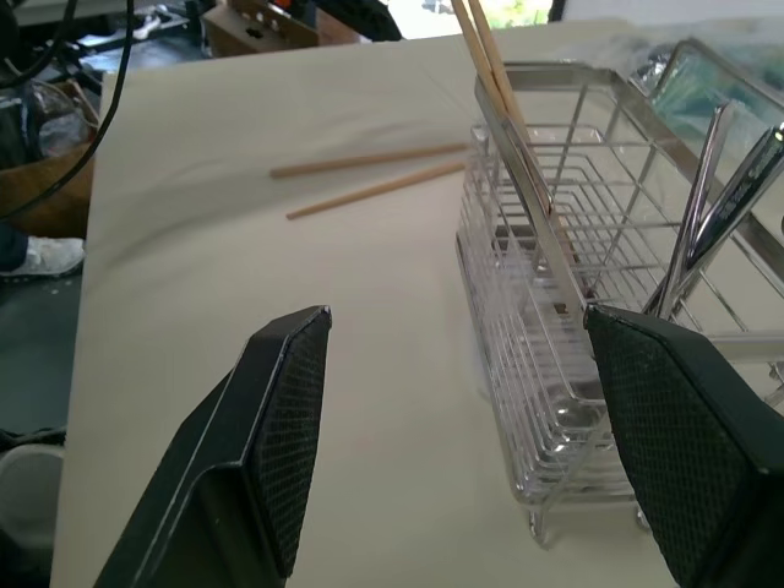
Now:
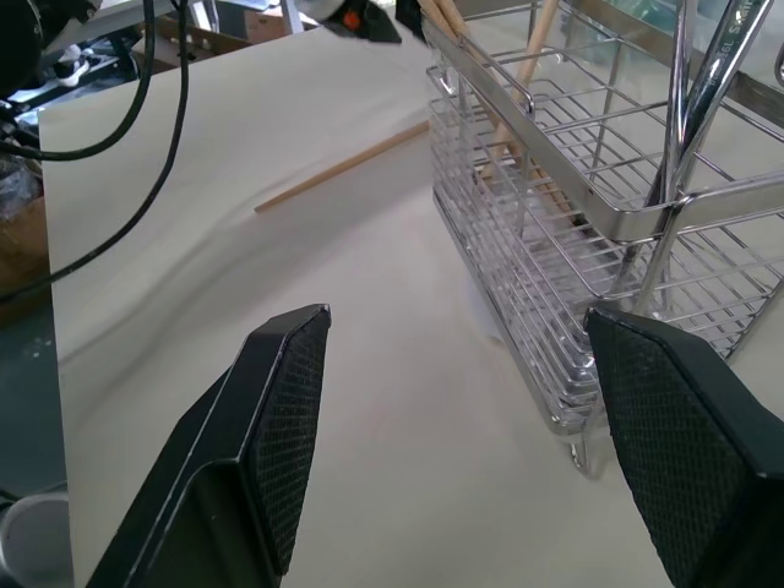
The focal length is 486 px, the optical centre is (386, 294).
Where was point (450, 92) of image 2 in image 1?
[488, 155]
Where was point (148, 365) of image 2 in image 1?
[157, 347]
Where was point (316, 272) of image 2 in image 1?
[330, 289]
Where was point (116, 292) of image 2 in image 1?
[142, 269]
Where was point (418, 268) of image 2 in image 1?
[426, 307]
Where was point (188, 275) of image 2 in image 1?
[210, 266]
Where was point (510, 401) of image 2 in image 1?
[484, 457]
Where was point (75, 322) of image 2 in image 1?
[98, 290]
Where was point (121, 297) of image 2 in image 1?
[145, 274]
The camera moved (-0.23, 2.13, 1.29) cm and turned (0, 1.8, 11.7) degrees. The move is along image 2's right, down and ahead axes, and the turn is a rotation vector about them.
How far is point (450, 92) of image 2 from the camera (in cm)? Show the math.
Match in image 1: (488, 155)
Lens distortion: small
Corrected for the turn = (488, 155) rotated by (0, -1.8, -11.7) degrees = (442, 140)
Disparity in y = 140 - 92 = 48 px
Pixels from centre = 140 - 294 = -154 px
Depth = (focal length · move down - pixels from centre · move ahead) / disparity = (486 · 2.13 - (-154) · 1.29) / 48 = (1035.18 - (-198.66)) / 48 = 1233.84 / 48 = 25.7 cm
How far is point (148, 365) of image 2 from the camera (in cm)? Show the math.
Match in image 1: (157, 347)
Lens distortion: small
Corrected for the turn = (157, 347) rotated by (0, -1.8, -11.7) degrees = (154, 395)
Disparity in y = 395 - 365 = 30 px
Pixels from centre = 395 - 294 = 101 px
Depth = (focal length · move down - pixels from centre · move ahead) / disparity = (486 · 2.13 - 101 · 1.29) / 30 = (1035.18 - 130.29) / 30 = 904.89 / 30 = 30.2 cm
